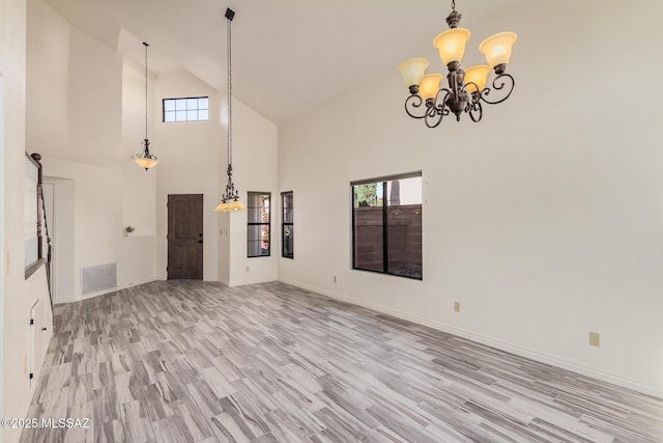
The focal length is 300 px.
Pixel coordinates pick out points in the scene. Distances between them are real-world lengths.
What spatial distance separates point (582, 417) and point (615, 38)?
3.23m

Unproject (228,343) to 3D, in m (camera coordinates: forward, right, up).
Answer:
(3.67, -1.27, -1.50)

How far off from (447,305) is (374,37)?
3.73 m

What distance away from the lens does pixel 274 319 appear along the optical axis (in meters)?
4.59

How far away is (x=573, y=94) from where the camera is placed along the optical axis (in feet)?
9.55

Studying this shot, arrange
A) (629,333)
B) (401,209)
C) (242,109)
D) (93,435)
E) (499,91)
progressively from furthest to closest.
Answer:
(242,109), (401,209), (499,91), (629,333), (93,435)

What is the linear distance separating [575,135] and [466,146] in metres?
1.06

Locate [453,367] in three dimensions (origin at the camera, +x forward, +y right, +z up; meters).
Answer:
(3.02, 1.23, -1.48)

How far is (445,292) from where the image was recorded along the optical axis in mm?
3949

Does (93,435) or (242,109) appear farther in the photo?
(242,109)

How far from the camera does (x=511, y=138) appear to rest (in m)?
3.33

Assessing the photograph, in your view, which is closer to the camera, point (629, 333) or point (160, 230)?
point (629, 333)

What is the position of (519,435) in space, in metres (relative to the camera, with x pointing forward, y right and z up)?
(2.07, 1.30, -1.48)

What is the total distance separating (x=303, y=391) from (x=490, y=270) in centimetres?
248

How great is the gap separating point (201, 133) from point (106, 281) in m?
3.95

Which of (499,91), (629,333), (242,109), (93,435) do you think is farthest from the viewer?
(242,109)

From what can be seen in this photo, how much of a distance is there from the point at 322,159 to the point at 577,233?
14.1 feet

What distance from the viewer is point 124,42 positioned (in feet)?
20.3

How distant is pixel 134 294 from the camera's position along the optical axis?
6.18m

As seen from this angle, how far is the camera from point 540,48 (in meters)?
3.10

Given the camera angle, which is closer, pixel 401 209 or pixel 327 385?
pixel 327 385

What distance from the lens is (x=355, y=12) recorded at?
376 cm

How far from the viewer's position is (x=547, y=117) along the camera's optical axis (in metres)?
3.06
